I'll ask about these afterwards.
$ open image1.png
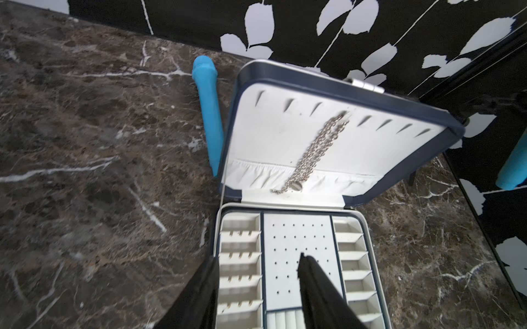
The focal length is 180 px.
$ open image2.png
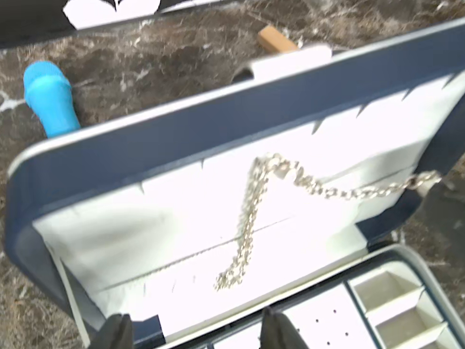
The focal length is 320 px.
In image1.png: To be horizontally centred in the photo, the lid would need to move left.
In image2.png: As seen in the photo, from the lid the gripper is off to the right.
